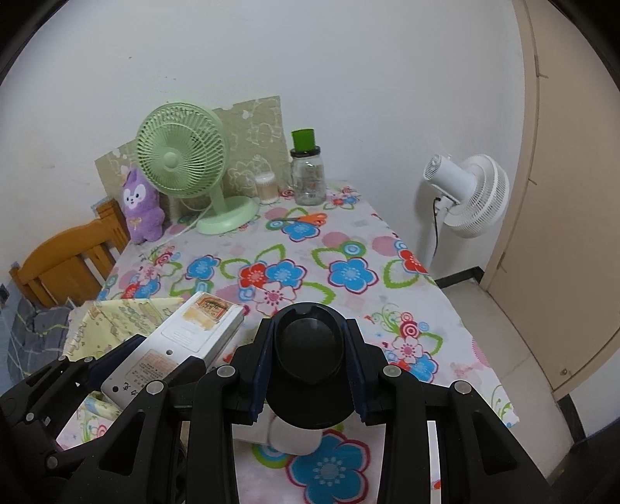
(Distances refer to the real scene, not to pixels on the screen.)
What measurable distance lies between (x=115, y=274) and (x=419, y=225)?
1.040m

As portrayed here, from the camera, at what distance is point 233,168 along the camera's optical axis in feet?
2.008

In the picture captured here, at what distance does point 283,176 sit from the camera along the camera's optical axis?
658 mm

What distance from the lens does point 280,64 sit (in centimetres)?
44.9

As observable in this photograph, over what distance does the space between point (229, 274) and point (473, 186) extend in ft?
2.290

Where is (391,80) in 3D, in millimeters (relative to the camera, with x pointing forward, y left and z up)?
(511, -244, 541)

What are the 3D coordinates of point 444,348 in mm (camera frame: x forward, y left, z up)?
(258, -176, -107)

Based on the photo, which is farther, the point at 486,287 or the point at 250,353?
the point at 486,287

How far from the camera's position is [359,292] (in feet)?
1.155

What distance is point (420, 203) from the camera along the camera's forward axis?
807 millimetres

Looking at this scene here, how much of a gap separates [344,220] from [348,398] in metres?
0.442

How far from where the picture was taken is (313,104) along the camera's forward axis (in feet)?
1.771

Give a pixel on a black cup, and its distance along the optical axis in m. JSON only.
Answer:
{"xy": [309, 365], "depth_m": 0.106}

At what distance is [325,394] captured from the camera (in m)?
0.102

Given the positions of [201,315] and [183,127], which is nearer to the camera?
[201,315]

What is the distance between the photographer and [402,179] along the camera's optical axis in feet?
2.399

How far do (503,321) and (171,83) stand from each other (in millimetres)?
1733

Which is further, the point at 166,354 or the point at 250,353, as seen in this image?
the point at 166,354
